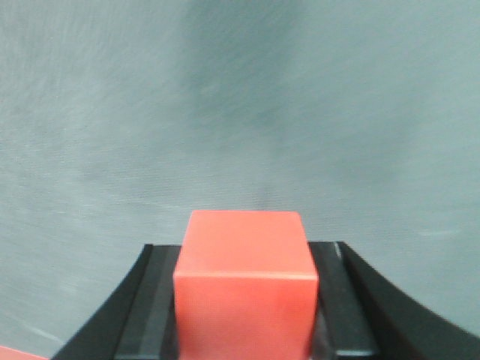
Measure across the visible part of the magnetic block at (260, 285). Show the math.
True size ≈ 3.6 cm
Opposite edges: (174, 285), (318, 285)
Size in pixels = 318 − 174 = 144 px
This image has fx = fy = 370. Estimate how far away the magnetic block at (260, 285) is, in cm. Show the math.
Distance from the camera = focal length × true size ÷ size in pixels = 370 × 3.6 ÷ 144 = 9.2 cm
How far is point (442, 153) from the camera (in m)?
0.215
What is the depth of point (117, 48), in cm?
21.2
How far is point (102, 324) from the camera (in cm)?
7.8
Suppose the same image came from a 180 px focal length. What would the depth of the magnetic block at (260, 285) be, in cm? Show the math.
Distance from the camera = focal length × true size ÷ size in pixels = 180 × 3.6 ÷ 144 = 4.5 cm
